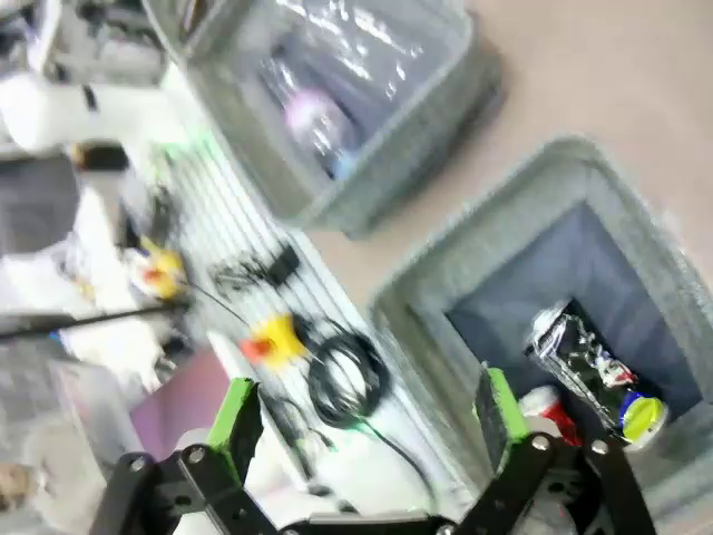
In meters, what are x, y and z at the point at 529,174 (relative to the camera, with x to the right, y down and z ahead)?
(0.126, -0.074, 0.269)

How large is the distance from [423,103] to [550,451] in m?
0.232

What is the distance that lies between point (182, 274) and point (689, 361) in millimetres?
904

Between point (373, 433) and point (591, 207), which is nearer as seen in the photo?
point (591, 207)

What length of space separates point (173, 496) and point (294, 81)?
444 millimetres

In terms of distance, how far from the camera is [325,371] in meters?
0.629

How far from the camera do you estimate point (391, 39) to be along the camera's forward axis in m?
0.358

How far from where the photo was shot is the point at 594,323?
0.285 m

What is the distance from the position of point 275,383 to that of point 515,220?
0.560m

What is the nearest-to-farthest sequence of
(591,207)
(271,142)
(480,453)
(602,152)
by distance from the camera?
(602,152)
(591,207)
(480,453)
(271,142)

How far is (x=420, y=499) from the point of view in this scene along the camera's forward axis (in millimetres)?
543

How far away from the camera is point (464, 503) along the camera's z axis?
523mm

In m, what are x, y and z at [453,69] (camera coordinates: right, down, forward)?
(0.066, -0.140, 0.244)

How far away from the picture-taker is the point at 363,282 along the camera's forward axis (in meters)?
0.426

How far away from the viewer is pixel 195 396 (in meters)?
0.709

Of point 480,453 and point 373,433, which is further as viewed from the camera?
point 373,433

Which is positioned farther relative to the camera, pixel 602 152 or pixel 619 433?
pixel 619 433

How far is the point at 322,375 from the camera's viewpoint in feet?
2.073

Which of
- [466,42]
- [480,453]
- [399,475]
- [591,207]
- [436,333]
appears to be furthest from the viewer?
[399,475]

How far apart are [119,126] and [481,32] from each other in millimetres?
684

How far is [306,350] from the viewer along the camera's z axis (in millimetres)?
643

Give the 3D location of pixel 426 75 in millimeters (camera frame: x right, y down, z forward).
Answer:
(65, -189, 344)

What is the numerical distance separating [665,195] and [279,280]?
1.917 feet
